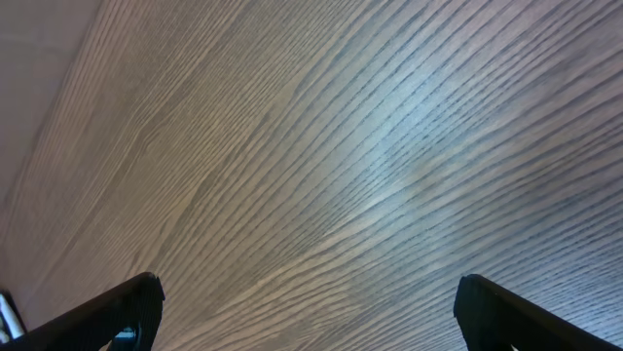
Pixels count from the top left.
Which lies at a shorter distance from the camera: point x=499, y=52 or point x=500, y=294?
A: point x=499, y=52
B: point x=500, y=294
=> B: point x=500, y=294
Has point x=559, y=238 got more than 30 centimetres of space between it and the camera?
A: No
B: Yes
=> A: No
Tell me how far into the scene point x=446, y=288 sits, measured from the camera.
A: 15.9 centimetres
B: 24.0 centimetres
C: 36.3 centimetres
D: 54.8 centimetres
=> B: 24.0 centimetres
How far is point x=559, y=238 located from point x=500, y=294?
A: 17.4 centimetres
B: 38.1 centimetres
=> A: 17.4 centimetres
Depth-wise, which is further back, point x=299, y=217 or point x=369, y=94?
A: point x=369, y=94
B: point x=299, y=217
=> B: point x=299, y=217
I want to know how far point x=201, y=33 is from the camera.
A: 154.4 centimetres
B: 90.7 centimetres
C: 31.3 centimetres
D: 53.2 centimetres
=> C: 31.3 centimetres
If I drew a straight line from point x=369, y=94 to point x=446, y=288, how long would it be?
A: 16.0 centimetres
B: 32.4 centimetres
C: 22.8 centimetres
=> A: 16.0 centimetres
